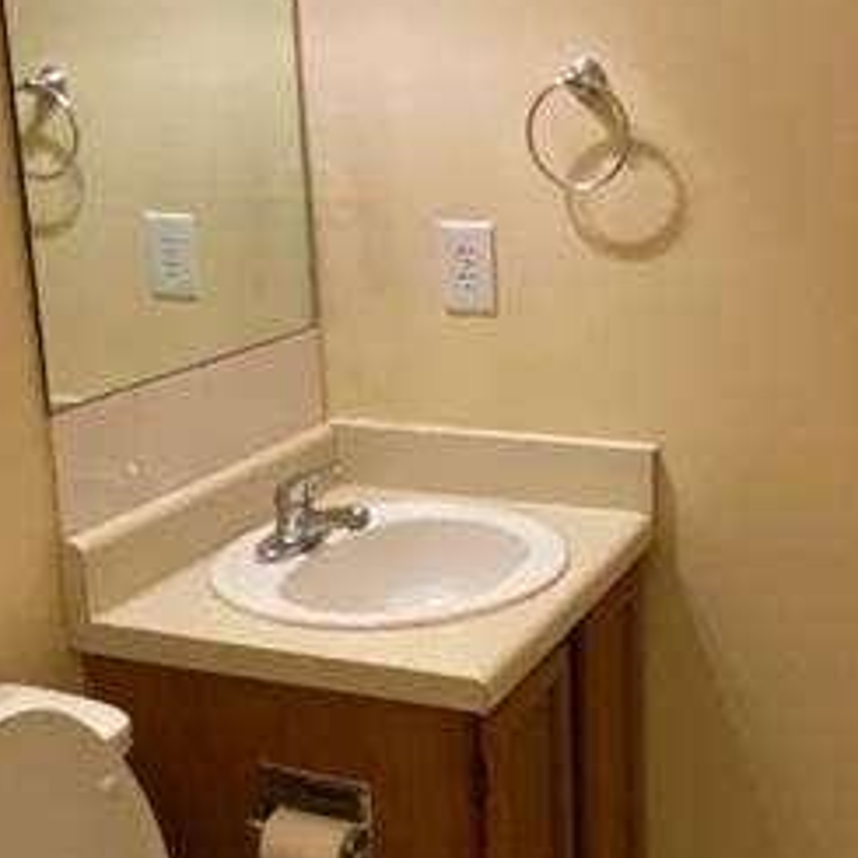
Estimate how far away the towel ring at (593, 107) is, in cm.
185.5
